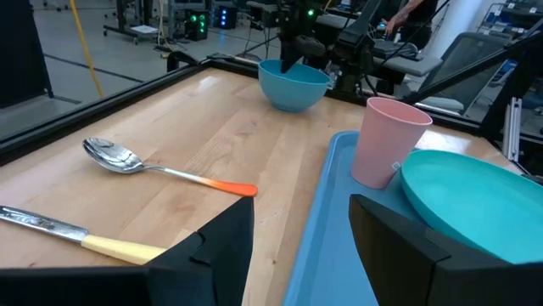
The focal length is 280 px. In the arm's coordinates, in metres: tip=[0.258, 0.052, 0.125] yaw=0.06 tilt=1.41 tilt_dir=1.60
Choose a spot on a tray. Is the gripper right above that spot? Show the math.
Tray: at (328, 281)
Going straight down, the gripper lands: below the picture
Offset right in the picture ≈ 0.067 m
Offset up in the picture ≈ 0.073 m
Picture right, in the arm's axes = (cos(yaw), sin(yaw)) = (cos(0.06), sin(0.06)) = (0.998, 0.060)
Picture up, in the arm's axes = (-sin(yaw), cos(yaw)) = (-0.060, 0.998)
Move = offset right * picture right + offset up * picture up = 0.067 * (0.998, 0.060) + 0.073 * (-0.060, 0.998) = (0.062, 0.077) m
Target = tip + move = (0.258, 0.052) + (0.062, 0.077) = (0.320, 0.129) m
Distance to move = sqrt(0.062^2 + 0.077^2) = 0.099 m
Lined up (within 0.02 m)? 0.099 >= 0.02, so no
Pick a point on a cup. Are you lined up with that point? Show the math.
Cup: at (396, 123)
Going straight down, the gripper lands: below the picture
Offset right in the picture ≈ 0.140 m
Offset up in the picture ≈ 0.213 m
Picture right, in the arm's axes = (cos(yaw), sin(yaw)) = (cos(0.06), sin(0.06)) = (0.998, 0.060)
Picture up, in the arm's axes = (-sin(yaw), cos(yaw)) = (-0.060, 0.998)
Move = offset right * picture right + offset up * picture up = 0.140 * (0.998, 0.060) + 0.213 * (-0.060, 0.998) = (0.127, 0.221) m
Target = tip + move = (0.258, 0.052) + (0.127, 0.221) = (0.385, 0.273) m
Distance to move = sqrt(0.127^2 + 0.221^2) = 0.255 m
Lined up (within 0.02 m)? 0.255 >= 0.02, so no
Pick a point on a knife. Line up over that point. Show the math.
Knife: at (137, 253)
Going straight down, the gripper lands: below the picture
Offset right in the picture ≈ -0.102 m
Offset up in the picture ≈ 0.072 m
Picture right, in the arm's axes = (cos(yaw), sin(yaw)) = (cos(0.06), sin(0.06)) = (0.998, 0.060)
Picture up, in the arm's axes = (-sin(yaw), cos(yaw)) = (-0.060, 0.998)
Move = offset right * picture right + offset up * picture up = -0.102 * (0.998, 0.060) + 0.072 * (-0.060, 0.998) = (-0.106, 0.066) m
Target = tip + move = (0.258, 0.052) + (-0.106, 0.066) = (0.152, 0.118) m
Distance to move = sqrt((-0.106)^2 + 0.066^2) = 0.125 m
Lined up before the move (within 0.02 m)? 0.125 >= 0.02, so no
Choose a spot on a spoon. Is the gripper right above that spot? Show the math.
Spoon: at (114, 156)
Going straight down, the gripper lands: below the picture
Offset right in the picture ≈ -0.174 m
Offset up in the picture ≈ 0.184 m
Picture right, in the arm's axes = (cos(yaw), sin(yaw)) = (cos(0.06), sin(0.06)) = (0.998, 0.060)
Picture up, in the arm's axes = (-sin(yaw), cos(yaw)) = (-0.060, 0.998)
Move = offset right * picture right + offset up * picture up = -0.174 * (0.998, 0.060) + 0.184 * (-0.060, 0.998) = (-0.185, 0.173) m
Target = tip + move = (0.258, 0.052) + (-0.185, 0.173) = (0.073, 0.225) m
Distance to move = sqrt((-0.185)^2 + 0.173^2) = 0.253 m
Lined up (within 0.02 m)? 0.253 >= 0.02, so no
